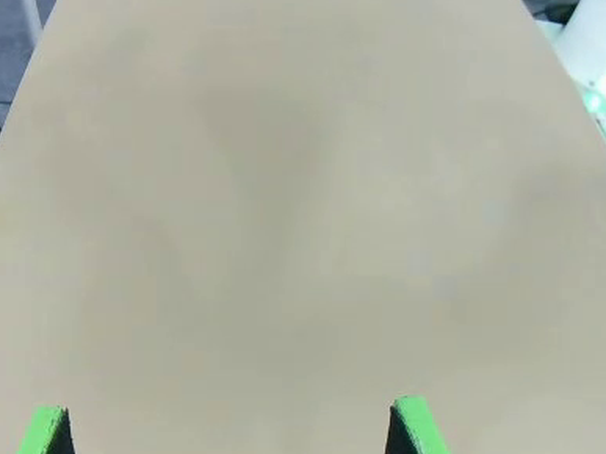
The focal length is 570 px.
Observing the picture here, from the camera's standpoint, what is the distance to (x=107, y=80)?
1.694 feet

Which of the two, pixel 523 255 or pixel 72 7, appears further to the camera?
pixel 72 7

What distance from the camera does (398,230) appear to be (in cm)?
43.7

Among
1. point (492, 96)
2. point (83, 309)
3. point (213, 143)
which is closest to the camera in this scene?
point (83, 309)

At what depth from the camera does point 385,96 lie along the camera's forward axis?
53.4 cm

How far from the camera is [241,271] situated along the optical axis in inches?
15.75

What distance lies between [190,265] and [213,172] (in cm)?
9.0

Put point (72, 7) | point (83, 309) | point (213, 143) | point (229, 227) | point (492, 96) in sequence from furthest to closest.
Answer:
point (72, 7), point (492, 96), point (213, 143), point (229, 227), point (83, 309)

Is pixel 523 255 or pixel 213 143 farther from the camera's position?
pixel 213 143

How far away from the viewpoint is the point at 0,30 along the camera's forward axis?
6.587ft

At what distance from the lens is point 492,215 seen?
1.506 feet

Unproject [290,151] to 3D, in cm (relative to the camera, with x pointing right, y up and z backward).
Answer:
(-1.0, 6.4, -47.7)

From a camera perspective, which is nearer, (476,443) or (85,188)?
(476,443)

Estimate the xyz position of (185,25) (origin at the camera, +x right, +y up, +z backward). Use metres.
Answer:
(-0.122, 0.219, -0.581)

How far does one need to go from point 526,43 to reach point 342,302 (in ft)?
1.456

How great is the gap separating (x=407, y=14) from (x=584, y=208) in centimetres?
30.8

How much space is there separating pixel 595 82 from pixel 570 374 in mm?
599

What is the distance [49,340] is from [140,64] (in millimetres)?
300

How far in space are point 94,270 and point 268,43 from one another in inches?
12.17

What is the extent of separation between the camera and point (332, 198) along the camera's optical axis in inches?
17.73

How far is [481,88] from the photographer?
22.13 inches

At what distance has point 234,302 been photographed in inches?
15.12

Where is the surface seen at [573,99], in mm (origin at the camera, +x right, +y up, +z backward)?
(305, 143, -578)
